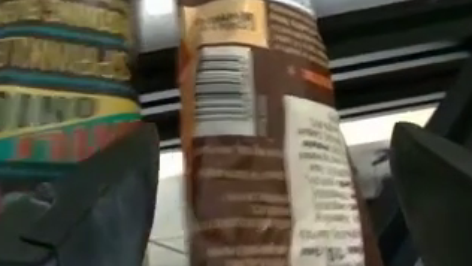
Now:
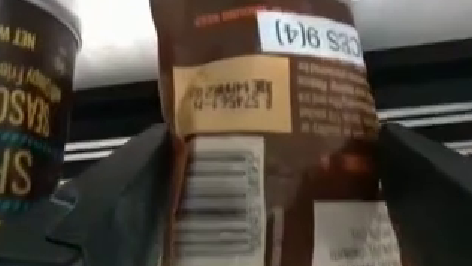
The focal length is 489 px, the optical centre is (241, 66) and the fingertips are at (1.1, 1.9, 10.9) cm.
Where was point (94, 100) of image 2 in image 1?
[146, 59]
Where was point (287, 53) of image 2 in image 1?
out of view
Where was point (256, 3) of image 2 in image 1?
out of view
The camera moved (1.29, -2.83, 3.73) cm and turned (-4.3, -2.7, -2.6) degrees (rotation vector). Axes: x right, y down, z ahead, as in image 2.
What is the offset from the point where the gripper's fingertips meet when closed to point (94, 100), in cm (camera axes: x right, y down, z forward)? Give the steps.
Match in image 1: (146, 59)
Lens distortion: small
With the camera's turn undone = (146, 59) rotated by (4.3, 2.7, 2.6) degrees = (171, 19)
Shift in y = 19 - 100 = -81 px
Pixels from centre = 19 - 66 = -47 px
Depth = (focal length × move down - pixels from centre × move ahead) / shift = (489 × (-2.83) - (-47) × 3.73) / (-81) = (-1383.87 - (-175.31)) / (-81) = -1208.56 / (-81) = 14.9 cm
Right of the camera = (x - centre x) × depth / focal length = (94 - 241) × 14.9 / 489 = -4.5 cm
Down from the camera = (y - centre y) × depth / focal length = (100 - 66) × 14.9 / 489 = 1.0 cm
Offset = (right, down, depth) - fingertips = (-4.5, 1.0, 14.9) - (1.1, 1.9, 10.9) = (-5.6, -0.9, 4.0) cm
Would closing now pinch that exact spot? no
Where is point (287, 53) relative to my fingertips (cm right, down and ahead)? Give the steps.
Match in image 1: out of view, so can't triangulate
Depth by eye ≈ 9.7 cm
Right of the camera = (x - centre x) × depth / focal length = (287 - 241) × 9.7 / 489 = 0.9 cm
Down from the camera = (y - centre y) × depth / focal length = (53 - 66) × 9.7 / 489 = -0.3 cm
Offset = (right, down, depth) - fingertips = (0.9, -0.3, 9.7) - (1.1, 1.9, 10.9) = (-0.2, -2.2, -1.2) cm
Would closing now pinch that exact spot? no
